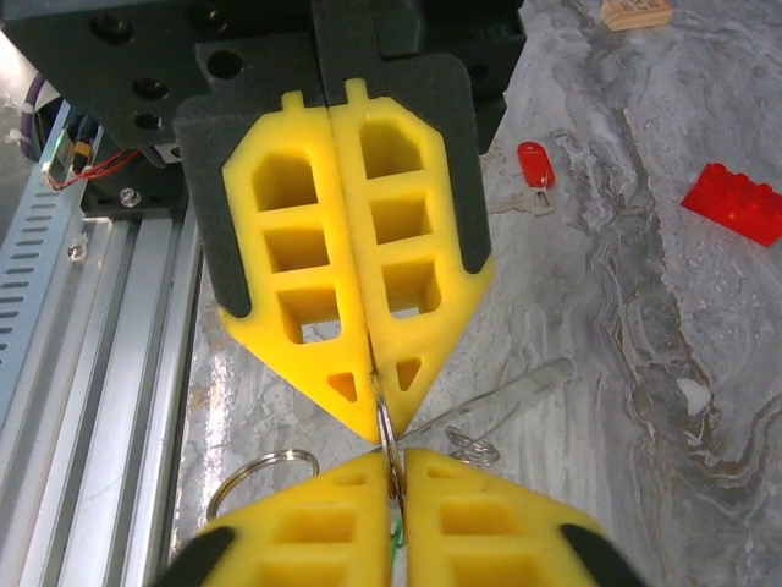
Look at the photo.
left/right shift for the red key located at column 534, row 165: Right by 11 cm.
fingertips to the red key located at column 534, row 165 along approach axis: 30 cm.
